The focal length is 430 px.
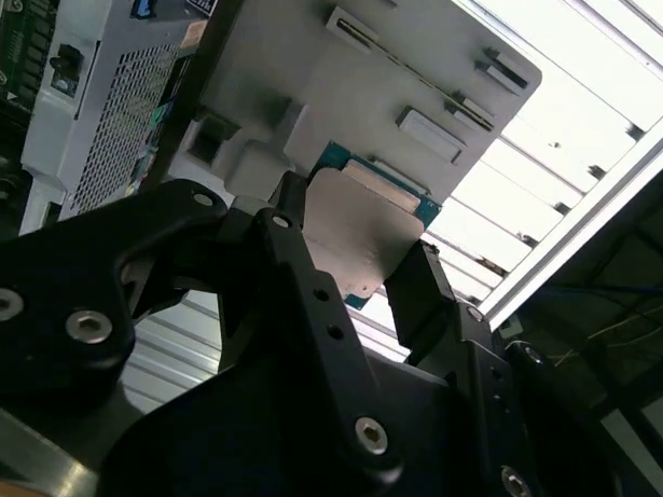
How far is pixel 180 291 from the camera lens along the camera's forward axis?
10.2 centimetres

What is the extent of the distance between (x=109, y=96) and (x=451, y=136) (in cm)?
23.8

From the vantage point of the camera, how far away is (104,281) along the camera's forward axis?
0.07m

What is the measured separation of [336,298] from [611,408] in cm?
194.2

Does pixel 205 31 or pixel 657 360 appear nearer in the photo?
pixel 205 31

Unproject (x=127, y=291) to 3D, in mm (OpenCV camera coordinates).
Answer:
(-41, 9, 84)

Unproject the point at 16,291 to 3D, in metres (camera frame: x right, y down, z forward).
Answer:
(-0.045, 0.006, 0.060)

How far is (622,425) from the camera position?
5.131 feet

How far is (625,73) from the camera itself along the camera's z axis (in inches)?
12.71

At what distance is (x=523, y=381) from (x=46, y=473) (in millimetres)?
99

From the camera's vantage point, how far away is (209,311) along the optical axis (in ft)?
1.45

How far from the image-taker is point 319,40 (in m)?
0.31

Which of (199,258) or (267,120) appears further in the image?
(267,120)

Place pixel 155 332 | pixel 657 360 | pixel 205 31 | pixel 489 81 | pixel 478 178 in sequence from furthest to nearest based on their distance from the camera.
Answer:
1. pixel 657 360
2. pixel 155 332
3. pixel 478 178
4. pixel 489 81
5. pixel 205 31

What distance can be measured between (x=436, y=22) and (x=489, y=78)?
0.190 feet

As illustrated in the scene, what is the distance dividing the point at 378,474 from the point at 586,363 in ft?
5.69

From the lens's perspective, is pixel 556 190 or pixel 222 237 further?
pixel 556 190

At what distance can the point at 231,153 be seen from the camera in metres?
0.32

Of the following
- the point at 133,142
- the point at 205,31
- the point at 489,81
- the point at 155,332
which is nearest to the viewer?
the point at 133,142

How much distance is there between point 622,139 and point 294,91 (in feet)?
0.88

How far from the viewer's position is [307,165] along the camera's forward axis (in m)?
0.35

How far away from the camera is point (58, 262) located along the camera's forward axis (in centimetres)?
6.8

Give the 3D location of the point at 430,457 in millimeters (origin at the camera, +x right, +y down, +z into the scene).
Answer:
(17, 35, 71)
